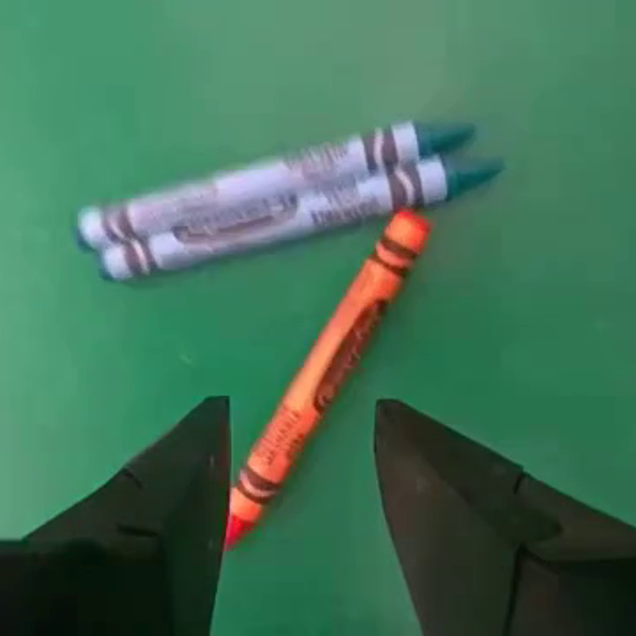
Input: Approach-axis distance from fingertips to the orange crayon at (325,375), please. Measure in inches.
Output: Approximately 0.7 inches.
